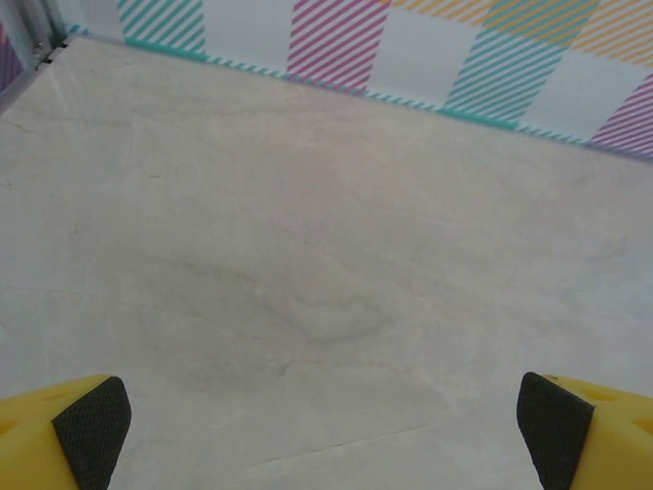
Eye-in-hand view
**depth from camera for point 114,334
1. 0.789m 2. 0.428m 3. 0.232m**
3

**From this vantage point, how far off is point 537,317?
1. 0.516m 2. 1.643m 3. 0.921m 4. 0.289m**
4

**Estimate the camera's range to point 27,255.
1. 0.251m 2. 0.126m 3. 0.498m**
1

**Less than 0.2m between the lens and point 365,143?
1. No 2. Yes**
1

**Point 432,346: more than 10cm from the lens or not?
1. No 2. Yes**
2

